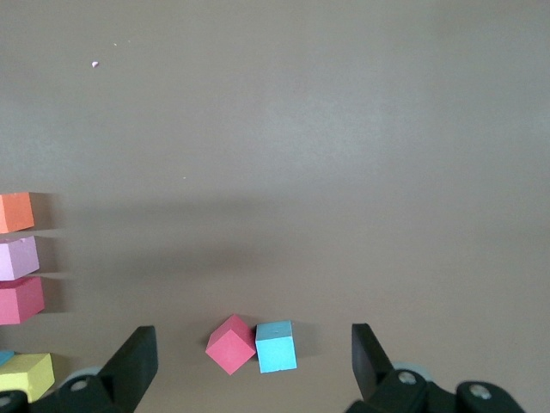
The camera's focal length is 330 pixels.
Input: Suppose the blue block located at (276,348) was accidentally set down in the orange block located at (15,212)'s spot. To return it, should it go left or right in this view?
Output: right
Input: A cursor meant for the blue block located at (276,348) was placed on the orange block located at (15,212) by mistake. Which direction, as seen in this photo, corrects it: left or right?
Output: right
